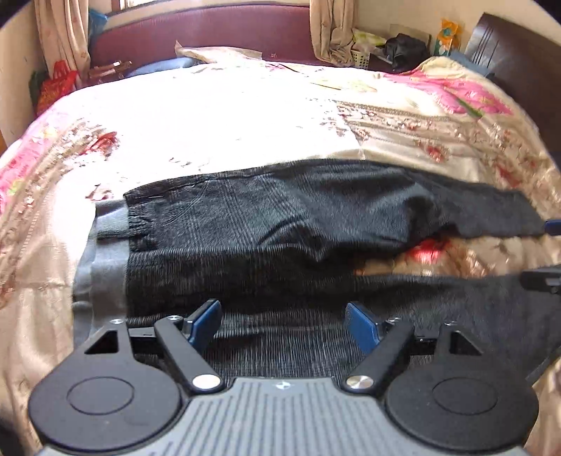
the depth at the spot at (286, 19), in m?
1.321 metres.
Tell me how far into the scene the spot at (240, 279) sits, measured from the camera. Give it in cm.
22.3 centimetres.
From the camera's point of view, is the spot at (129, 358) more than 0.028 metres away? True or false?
True.
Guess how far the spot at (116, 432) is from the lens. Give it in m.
0.035 metres.
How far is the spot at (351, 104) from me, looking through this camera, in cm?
55.5 centimetres.
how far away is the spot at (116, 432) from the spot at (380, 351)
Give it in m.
0.075 metres.
